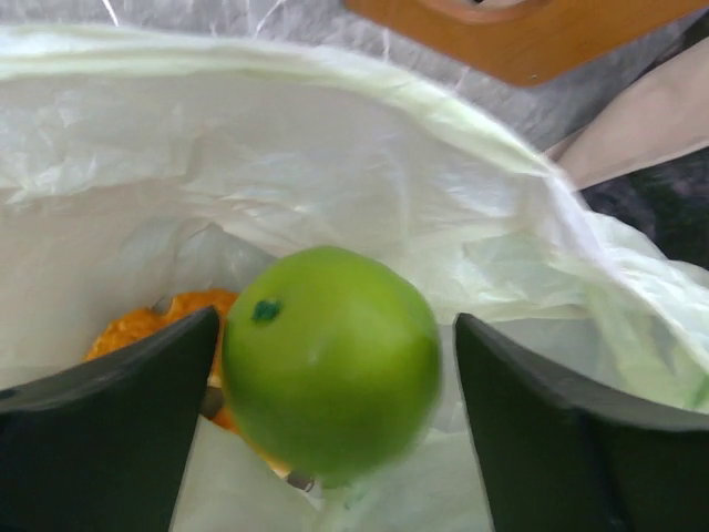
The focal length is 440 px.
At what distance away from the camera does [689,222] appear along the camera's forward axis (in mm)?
318

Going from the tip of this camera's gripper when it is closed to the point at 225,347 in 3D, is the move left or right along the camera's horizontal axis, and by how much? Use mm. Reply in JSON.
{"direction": "left", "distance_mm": 35}

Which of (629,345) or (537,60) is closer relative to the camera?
(629,345)

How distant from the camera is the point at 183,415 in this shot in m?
0.120

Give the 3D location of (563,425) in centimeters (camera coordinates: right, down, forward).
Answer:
(3.6, 2.6, 7.3)

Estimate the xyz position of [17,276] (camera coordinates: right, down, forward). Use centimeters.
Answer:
(-18.5, 0.4, 23.6)

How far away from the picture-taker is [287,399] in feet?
0.411

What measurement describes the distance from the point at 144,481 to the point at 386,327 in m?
0.072

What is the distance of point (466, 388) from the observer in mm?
136

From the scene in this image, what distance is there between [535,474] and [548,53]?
34.1 cm

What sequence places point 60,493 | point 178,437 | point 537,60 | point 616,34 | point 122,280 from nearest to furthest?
point 60,493 → point 178,437 → point 122,280 → point 616,34 → point 537,60

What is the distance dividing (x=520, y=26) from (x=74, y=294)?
34.2cm

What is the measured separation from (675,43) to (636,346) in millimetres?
269

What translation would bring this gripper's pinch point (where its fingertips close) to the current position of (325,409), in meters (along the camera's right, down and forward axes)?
(-0.002, 0.023, -0.025)

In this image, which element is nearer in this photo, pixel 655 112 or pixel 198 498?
pixel 198 498

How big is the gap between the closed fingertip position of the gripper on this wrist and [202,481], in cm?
19.7

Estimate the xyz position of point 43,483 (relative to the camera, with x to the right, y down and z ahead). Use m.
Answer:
(-0.049, 0.034, 0.068)

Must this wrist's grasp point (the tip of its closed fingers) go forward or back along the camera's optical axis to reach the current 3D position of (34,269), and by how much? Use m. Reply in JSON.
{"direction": "forward", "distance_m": 0.090}

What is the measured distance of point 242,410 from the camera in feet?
0.438

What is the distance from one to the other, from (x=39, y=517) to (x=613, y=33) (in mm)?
385

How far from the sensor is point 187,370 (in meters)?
0.122

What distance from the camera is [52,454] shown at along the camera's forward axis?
69 mm

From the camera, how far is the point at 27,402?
7.0 cm

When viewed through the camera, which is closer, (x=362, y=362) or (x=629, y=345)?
(x=362, y=362)

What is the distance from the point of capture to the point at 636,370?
183 millimetres

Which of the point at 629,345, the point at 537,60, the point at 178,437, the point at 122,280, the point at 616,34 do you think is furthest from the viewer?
the point at 537,60

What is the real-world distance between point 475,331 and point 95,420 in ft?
0.317
